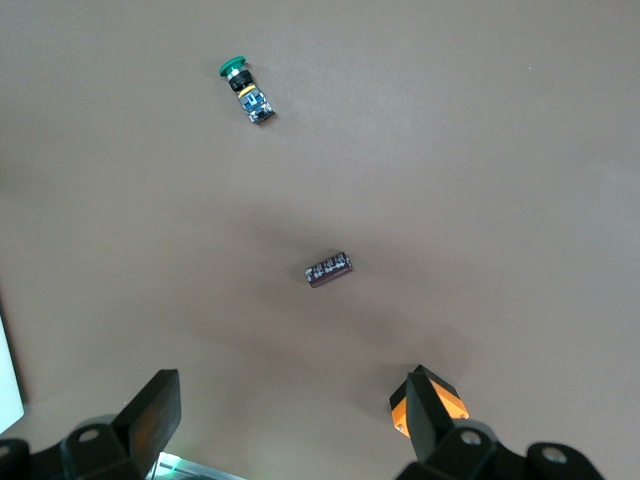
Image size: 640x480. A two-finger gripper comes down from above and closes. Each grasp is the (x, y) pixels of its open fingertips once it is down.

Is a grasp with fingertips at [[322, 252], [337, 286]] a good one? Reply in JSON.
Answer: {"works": true}

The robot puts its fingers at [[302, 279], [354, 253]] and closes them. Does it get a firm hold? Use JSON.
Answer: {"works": true}

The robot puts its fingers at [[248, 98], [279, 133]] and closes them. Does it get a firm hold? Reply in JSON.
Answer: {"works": false, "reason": "finger_hits_object"}

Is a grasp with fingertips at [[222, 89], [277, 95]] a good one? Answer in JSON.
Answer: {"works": true}

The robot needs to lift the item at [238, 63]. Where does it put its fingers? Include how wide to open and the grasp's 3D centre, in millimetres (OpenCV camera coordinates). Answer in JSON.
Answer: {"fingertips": [[234, 104], [264, 81]], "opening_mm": 50, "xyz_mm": [-95, -193, 501]}

